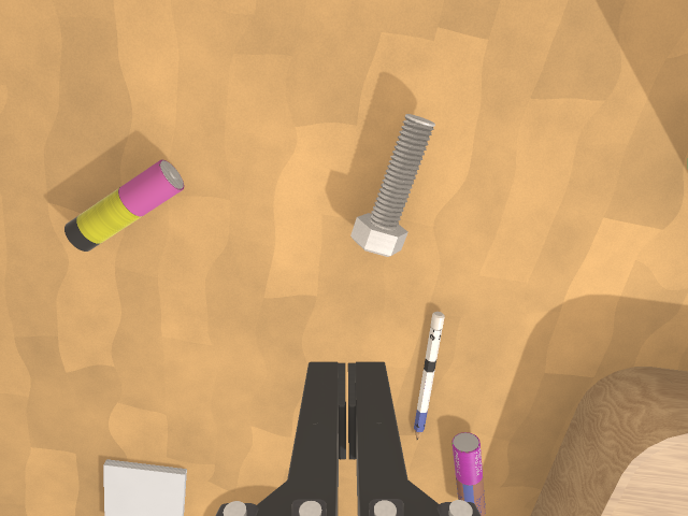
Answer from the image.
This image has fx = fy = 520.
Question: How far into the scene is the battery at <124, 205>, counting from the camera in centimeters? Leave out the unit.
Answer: 26.3

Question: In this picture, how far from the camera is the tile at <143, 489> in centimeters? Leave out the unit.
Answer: 36.4

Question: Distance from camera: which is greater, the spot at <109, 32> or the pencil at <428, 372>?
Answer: pencil at <428, 372>

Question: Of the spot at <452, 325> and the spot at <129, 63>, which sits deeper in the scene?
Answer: spot at <452, 325>

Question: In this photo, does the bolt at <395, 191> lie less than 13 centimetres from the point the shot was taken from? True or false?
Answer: False

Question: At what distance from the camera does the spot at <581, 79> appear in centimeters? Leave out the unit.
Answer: 25.7

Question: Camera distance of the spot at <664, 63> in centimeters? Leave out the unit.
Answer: 25.4

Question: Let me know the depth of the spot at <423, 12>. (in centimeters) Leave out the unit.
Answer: 24.4

